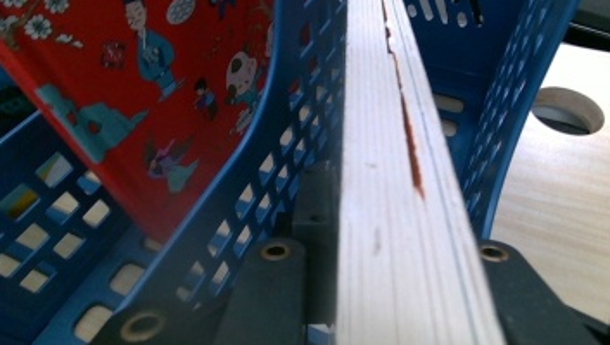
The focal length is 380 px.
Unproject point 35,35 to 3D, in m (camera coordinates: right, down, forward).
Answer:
(-0.080, -0.041, 0.116)

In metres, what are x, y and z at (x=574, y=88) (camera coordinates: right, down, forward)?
(0.202, -0.063, 0.267)

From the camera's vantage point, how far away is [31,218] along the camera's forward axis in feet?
0.531

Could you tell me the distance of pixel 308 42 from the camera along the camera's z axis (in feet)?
0.503

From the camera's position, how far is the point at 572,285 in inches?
7.13

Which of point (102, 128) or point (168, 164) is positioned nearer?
point (102, 128)

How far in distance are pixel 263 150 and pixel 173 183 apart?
0.228 ft

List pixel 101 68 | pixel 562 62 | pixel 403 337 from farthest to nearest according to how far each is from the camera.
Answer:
pixel 562 62
pixel 101 68
pixel 403 337

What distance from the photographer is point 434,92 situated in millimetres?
264

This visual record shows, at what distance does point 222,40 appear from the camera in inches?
7.46

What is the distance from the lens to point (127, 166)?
163mm

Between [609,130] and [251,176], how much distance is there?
24.8 centimetres

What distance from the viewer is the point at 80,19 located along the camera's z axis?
0.413ft

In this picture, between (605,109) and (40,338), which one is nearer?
(40,338)

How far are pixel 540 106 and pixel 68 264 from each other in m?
0.321

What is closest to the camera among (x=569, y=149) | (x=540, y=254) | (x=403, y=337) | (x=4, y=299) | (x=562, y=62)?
(x=403, y=337)

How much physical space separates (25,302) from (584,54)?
0.401 meters

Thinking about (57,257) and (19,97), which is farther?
(19,97)

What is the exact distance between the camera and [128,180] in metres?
0.167

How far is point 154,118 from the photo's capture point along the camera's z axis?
0.167 m

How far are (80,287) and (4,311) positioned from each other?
1.34 inches

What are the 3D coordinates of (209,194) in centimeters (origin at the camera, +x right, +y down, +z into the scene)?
(-3.0, 0.7, 12.2)

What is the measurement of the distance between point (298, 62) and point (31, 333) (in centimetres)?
17.1
